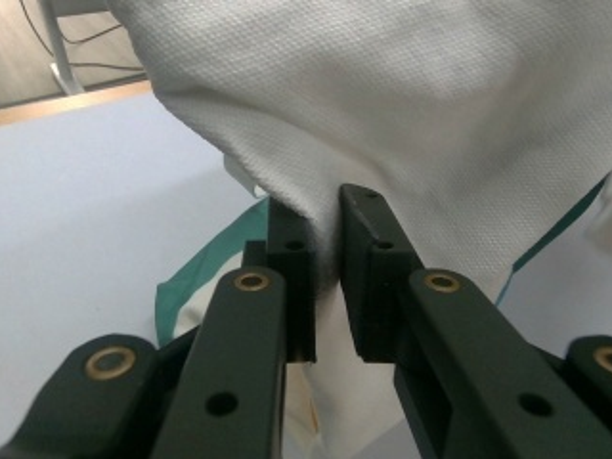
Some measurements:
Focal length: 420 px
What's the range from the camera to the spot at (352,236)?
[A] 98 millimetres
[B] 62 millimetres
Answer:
A
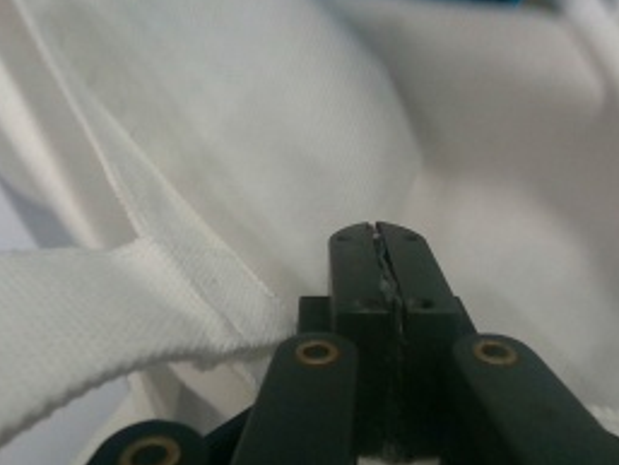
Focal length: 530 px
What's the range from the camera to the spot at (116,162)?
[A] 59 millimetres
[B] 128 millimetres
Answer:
B
